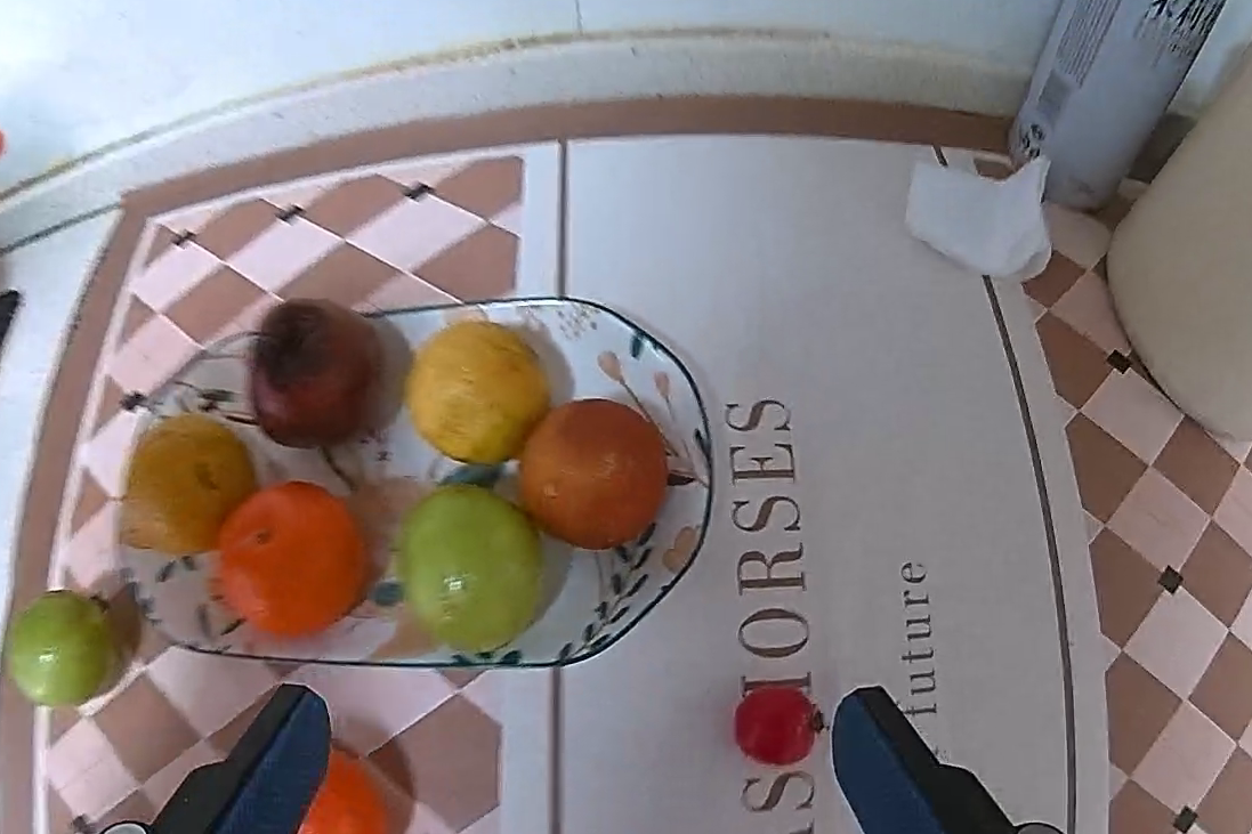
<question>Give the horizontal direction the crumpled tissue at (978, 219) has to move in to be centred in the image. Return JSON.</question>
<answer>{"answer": "left"}</answer>
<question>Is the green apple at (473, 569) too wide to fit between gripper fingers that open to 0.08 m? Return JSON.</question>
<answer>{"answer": false}</answer>
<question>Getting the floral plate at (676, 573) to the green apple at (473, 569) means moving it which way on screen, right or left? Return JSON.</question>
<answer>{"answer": "left"}</answer>
